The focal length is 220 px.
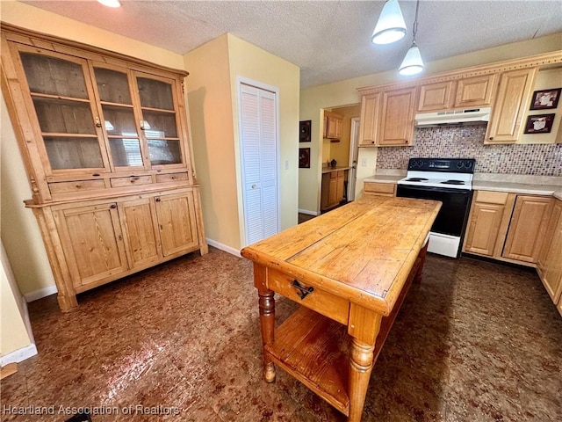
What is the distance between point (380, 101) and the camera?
3211mm

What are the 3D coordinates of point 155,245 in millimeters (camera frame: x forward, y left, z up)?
(2432, 1372, -380)

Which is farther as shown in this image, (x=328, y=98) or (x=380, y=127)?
(x=328, y=98)

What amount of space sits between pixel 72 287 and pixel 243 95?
2.50 meters

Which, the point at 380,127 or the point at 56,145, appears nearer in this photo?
the point at 56,145

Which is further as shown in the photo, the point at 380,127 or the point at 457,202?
the point at 380,127

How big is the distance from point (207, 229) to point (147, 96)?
179cm

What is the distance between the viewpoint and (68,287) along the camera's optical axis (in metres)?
1.89

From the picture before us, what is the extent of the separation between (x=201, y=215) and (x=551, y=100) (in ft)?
13.7

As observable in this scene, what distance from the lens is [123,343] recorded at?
5.23 feet

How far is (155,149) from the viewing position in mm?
2500

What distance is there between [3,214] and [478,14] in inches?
178

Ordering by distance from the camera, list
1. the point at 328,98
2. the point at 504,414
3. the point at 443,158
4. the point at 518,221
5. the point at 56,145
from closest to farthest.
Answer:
1. the point at 504,414
2. the point at 56,145
3. the point at 518,221
4. the point at 443,158
5. the point at 328,98

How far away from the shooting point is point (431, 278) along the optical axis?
2387mm

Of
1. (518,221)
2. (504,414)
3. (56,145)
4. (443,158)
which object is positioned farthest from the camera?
(443,158)

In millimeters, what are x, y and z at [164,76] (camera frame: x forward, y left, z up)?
(2309, 1211, 1403)

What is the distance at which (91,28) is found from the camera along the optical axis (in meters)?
2.16

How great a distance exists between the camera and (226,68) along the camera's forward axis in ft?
7.87

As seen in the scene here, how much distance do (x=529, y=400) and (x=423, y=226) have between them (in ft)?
3.43

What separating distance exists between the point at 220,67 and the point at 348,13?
4.47 feet

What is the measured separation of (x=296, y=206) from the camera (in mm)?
3705

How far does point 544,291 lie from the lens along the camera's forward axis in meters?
2.14

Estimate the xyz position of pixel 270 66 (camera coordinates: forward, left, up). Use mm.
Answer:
(2816, 139, 1834)
